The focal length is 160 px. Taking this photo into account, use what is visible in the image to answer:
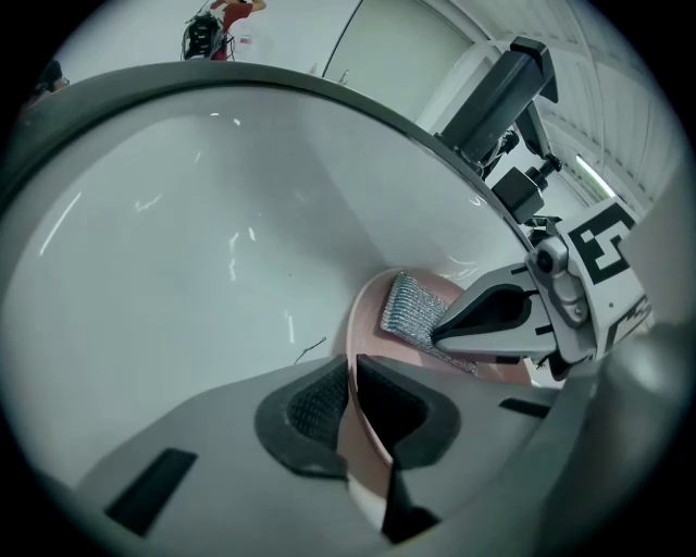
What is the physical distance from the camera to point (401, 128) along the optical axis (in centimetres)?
9.2

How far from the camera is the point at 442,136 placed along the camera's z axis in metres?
0.130
